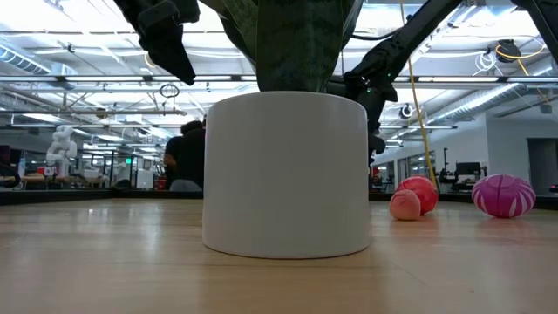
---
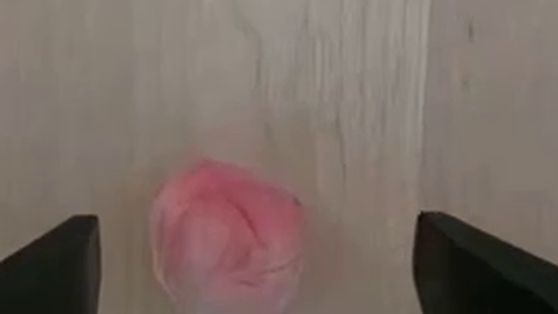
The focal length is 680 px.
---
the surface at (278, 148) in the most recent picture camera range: 5.5 inches
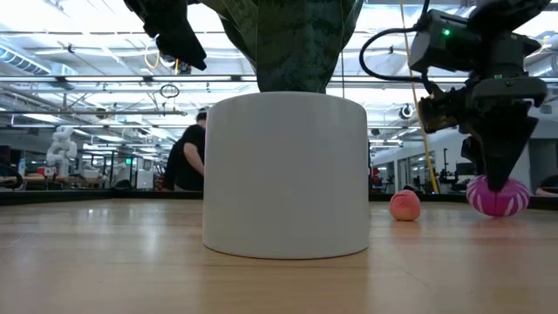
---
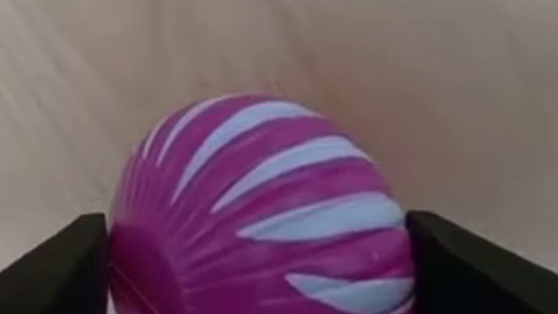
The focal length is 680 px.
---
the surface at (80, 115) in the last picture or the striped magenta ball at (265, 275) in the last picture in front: the striped magenta ball at (265, 275) in the last picture
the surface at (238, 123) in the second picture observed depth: 5.4 inches
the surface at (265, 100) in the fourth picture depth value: 4.1 inches
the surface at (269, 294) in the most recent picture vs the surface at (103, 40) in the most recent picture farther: the surface at (103, 40) in the most recent picture
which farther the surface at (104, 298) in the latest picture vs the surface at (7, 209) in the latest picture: the surface at (7, 209) in the latest picture
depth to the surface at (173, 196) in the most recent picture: 3.7 inches
